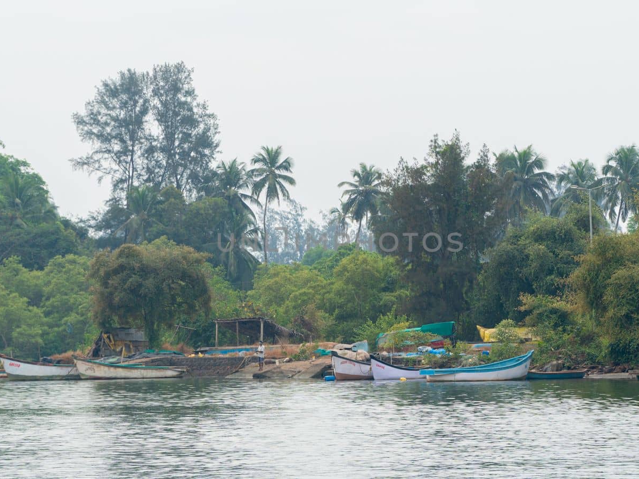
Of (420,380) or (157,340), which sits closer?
(420,380)

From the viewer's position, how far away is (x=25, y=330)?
246ft

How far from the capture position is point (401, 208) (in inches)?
2505

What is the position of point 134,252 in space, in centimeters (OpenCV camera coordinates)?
(-1330, 94, 6150)

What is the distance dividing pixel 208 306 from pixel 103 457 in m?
40.5

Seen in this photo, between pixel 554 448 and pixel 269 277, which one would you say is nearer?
pixel 554 448

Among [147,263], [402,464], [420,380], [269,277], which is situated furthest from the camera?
[269,277]

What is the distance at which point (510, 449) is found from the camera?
23.3 metres

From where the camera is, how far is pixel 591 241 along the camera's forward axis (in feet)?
155

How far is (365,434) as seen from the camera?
88.9 feet

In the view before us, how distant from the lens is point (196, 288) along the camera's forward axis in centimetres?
6300

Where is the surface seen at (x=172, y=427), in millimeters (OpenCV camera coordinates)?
(-5115, 6544, 29620)

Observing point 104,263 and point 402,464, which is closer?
point 402,464

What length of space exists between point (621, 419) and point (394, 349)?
2719cm

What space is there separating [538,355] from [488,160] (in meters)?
19.8

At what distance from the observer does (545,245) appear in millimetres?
58109

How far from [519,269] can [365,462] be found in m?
39.0

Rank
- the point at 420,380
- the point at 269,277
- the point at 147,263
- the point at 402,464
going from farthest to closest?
the point at 269,277 → the point at 147,263 → the point at 420,380 → the point at 402,464

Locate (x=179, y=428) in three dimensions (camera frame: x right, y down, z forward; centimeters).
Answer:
(-482, 651, 2930)

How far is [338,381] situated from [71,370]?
20.7 m

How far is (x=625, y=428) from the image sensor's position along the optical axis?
26761 mm

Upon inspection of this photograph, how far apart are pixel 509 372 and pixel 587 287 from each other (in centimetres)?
649

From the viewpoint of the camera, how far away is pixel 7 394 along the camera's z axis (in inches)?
1837
